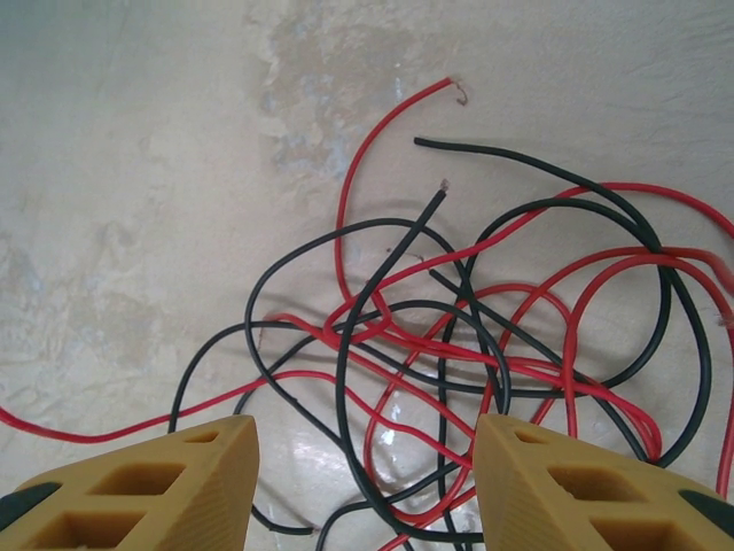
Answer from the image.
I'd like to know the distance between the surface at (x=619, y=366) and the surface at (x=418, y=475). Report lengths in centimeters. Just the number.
9.8
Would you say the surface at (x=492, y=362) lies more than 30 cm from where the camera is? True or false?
false
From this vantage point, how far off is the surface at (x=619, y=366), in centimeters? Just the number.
17.7
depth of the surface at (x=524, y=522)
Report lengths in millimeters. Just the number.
67
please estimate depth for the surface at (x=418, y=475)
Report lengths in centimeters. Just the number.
20.3
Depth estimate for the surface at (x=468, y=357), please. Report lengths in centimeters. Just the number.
18.4
